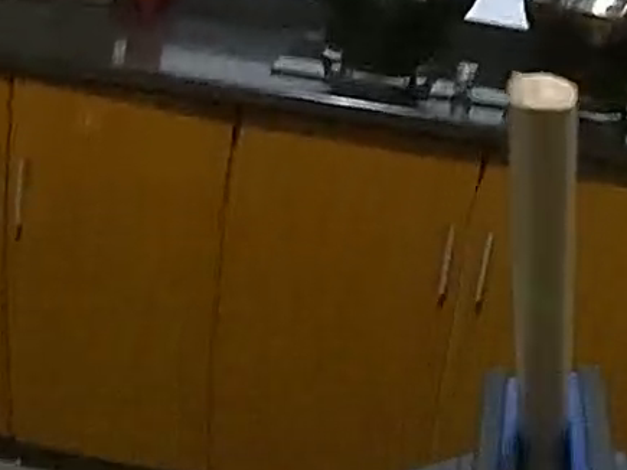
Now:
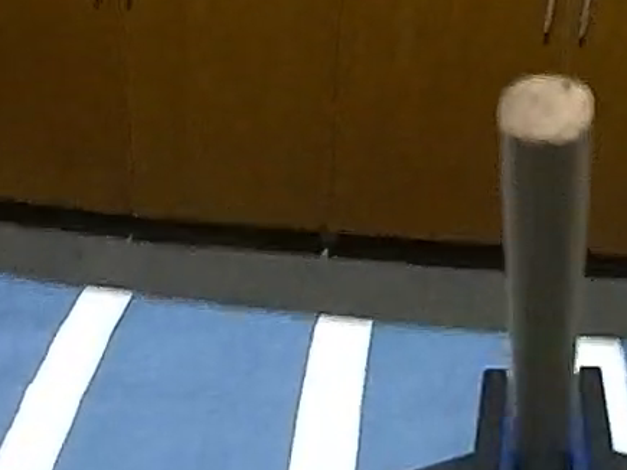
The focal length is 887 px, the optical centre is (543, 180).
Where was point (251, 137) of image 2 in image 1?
[137, 380]
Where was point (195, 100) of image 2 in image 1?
[81, 336]
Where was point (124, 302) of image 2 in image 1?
out of view
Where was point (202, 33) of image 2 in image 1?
[89, 270]
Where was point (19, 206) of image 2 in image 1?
out of view
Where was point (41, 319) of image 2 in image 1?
out of view
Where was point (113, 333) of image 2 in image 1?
out of view
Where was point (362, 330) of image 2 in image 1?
out of view
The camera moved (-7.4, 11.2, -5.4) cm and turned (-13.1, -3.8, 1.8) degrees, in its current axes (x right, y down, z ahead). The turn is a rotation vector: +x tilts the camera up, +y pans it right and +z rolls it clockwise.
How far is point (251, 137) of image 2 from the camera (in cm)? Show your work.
In image 1: (137, 380)
Lens distortion: too large to triangulate
Depth by eye ≈ 151.1 cm
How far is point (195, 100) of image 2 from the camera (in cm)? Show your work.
In image 1: (81, 336)
Lens distortion: too large to triangulate
Depth by eye ≈ 146.4 cm
